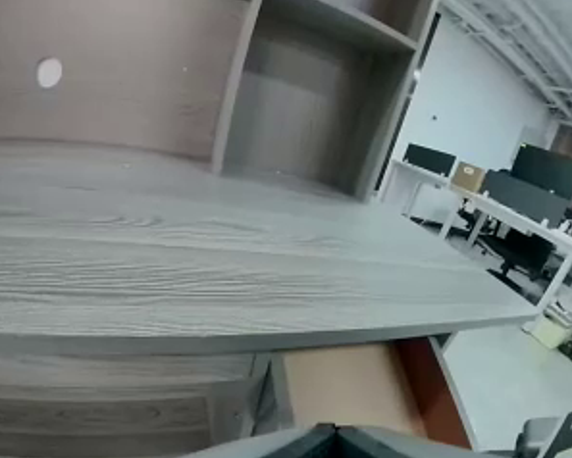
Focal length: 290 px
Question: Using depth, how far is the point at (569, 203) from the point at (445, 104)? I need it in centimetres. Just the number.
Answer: 231.3

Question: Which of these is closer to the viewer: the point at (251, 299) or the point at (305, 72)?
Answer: point at (251, 299)

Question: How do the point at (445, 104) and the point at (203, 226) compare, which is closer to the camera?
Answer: point at (203, 226)

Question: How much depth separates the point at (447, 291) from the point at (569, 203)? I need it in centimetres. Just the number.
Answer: 129.9

